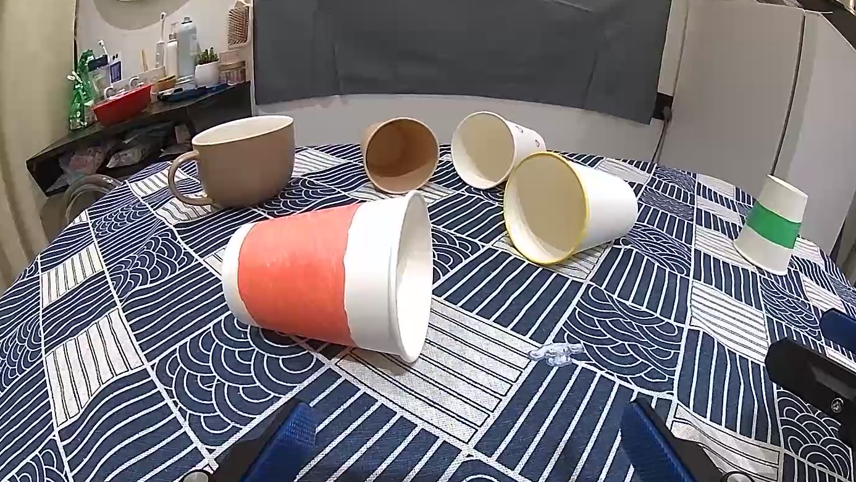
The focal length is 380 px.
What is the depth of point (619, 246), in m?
0.29
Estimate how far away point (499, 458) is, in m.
0.14
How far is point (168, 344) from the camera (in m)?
0.16
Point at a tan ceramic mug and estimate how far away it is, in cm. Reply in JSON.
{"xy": [244, 160], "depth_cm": 25.8}
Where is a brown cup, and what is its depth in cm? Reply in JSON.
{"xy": [400, 154], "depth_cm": 34.7}
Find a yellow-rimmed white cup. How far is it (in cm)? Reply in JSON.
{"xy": [566, 206], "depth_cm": 23.8}
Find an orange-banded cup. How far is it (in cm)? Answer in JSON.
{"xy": [318, 277], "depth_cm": 13.9}
